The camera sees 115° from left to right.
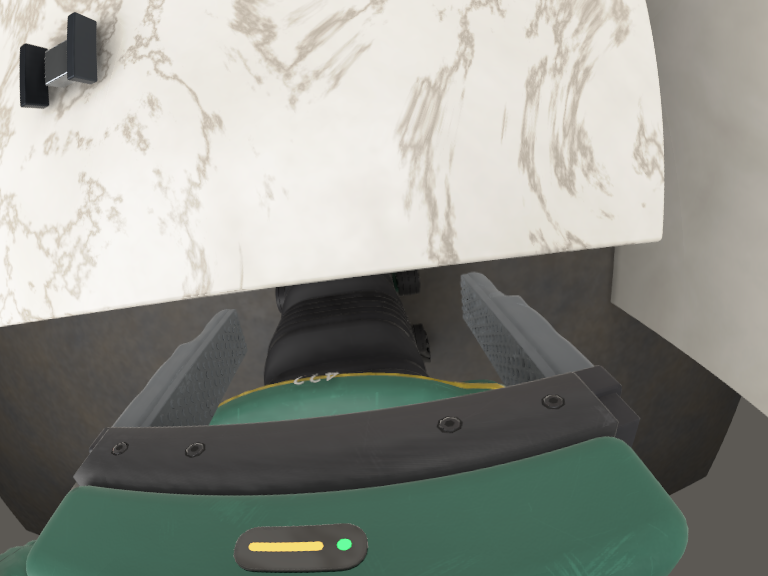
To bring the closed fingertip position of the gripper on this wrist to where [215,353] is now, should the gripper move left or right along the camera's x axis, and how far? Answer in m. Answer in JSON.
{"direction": "left", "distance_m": 0.053}

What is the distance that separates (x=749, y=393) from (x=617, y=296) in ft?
2.437

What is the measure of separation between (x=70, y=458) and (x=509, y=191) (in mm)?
2593

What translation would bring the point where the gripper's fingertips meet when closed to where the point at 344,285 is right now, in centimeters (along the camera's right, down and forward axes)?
(-6.6, -1.8, 61.6)

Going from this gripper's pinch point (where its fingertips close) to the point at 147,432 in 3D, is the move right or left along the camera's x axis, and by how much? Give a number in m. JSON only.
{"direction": "left", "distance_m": 0.037}

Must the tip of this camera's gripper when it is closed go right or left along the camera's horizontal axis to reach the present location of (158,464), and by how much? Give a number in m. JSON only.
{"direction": "left", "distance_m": 0.028}

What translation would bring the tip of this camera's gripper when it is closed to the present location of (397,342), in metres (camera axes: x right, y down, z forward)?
(0.040, 0.082, 0.479)

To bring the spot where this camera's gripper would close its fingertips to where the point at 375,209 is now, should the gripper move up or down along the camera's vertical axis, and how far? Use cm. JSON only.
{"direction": "up", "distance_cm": 10.2}

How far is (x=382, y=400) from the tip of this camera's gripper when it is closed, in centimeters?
26.5

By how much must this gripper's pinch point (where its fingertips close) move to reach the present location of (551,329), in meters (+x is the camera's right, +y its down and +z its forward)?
(0.071, 0.001, -0.069)

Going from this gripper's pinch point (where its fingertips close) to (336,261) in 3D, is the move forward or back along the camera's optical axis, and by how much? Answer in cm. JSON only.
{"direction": "forward", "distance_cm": 25.8}

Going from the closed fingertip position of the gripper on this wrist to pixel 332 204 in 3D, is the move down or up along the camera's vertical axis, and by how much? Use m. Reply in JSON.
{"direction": "up", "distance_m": 0.107}

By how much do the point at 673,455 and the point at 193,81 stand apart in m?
2.943

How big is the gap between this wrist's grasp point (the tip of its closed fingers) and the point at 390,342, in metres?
0.485

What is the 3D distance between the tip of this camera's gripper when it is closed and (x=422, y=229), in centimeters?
27.2

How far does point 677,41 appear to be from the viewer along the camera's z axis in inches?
29.00

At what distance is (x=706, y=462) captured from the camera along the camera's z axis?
1968mm

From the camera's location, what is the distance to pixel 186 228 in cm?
41.7

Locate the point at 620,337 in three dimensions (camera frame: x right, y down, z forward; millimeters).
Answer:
(1075, 225, 1502)

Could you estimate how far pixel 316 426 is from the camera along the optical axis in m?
0.071
